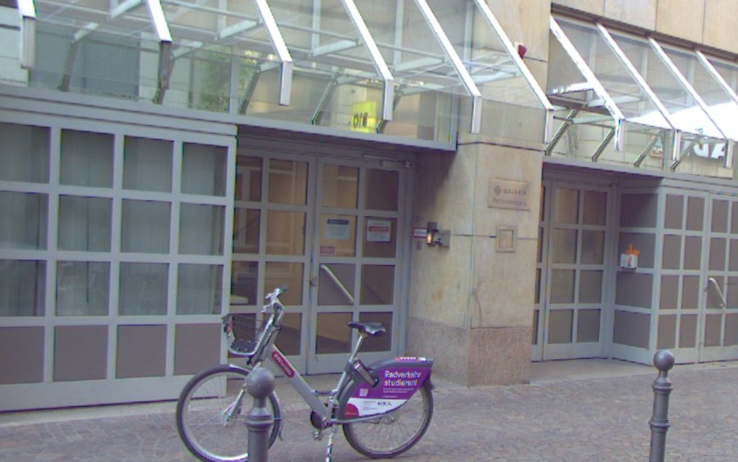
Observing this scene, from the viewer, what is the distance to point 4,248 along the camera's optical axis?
21.9ft

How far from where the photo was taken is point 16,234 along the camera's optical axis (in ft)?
22.6

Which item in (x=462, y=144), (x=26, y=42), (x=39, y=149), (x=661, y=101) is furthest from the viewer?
(x=661, y=101)

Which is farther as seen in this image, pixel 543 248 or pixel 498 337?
pixel 543 248

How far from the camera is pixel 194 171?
7635 millimetres

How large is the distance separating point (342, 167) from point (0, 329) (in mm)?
5282

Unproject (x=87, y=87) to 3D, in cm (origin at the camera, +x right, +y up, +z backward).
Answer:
(-218, 107, -696)

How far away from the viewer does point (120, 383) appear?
715cm

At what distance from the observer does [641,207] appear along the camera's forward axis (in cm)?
1074

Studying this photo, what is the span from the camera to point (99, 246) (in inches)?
278

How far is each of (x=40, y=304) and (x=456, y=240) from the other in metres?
3.95

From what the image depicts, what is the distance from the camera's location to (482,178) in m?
8.73

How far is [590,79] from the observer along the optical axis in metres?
9.21

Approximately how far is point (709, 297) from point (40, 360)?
27.4ft

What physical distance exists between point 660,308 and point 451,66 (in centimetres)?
507

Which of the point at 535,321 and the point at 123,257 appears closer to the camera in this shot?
the point at 123,257

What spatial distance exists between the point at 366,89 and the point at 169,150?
1.84m

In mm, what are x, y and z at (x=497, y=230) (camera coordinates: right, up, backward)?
(1330, 2, -8693)

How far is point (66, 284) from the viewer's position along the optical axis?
7.02 meters

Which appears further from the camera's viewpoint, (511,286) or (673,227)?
(673,227)

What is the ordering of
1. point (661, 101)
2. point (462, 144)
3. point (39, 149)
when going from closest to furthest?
point (39, 149) → point (462, 144) → point (661, 101)

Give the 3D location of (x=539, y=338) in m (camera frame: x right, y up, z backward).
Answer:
(2.15, -1.29, -10.60)

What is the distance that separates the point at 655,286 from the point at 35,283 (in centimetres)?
728
